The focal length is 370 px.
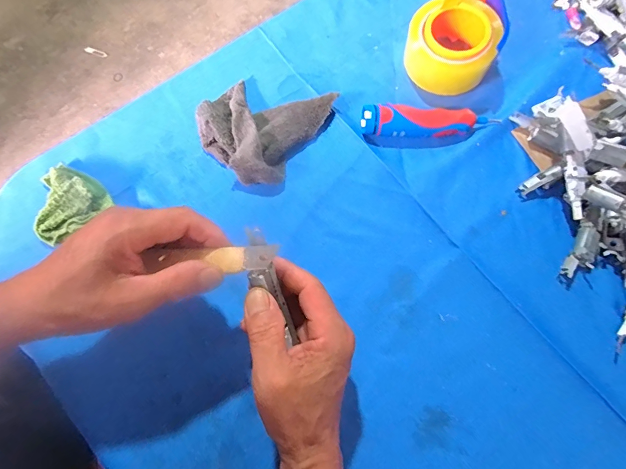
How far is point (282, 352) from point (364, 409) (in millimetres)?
125

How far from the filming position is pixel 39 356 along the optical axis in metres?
0.324

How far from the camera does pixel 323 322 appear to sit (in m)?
0.266

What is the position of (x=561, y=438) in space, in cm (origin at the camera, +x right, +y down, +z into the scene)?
(22.0, 18.0, 33.0)

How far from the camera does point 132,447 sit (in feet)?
1.012

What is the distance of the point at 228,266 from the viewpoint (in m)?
0.272

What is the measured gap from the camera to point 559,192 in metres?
0.418

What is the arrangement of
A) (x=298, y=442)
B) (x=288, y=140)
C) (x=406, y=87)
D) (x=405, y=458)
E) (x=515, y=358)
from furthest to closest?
(x=406, y=87)
(x=288, y=140)
(x=515, y=358)
(x=405, y=458)
(x=298, y=442)

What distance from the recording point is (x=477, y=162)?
42.1 centimetres

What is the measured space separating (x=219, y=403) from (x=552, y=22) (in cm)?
62.2

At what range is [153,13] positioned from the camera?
1.287 metres

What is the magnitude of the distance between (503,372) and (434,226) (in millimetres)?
151

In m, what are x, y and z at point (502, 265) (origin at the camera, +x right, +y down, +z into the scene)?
(0.191, 0.032, 0.378)

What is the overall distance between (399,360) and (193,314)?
7.76 inches

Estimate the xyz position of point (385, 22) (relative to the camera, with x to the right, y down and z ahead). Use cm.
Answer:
(9.6, -27.8, 49.0)

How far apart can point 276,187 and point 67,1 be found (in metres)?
1.398

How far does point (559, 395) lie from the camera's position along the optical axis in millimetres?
343

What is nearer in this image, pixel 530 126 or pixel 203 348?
pixel 203 348

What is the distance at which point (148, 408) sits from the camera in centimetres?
32.0

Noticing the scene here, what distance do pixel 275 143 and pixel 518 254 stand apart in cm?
27.8

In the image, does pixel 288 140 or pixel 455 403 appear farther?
pixel 288 140

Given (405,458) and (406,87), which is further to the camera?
(406,87)

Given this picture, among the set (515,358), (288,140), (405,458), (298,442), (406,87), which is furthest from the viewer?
(406,87)
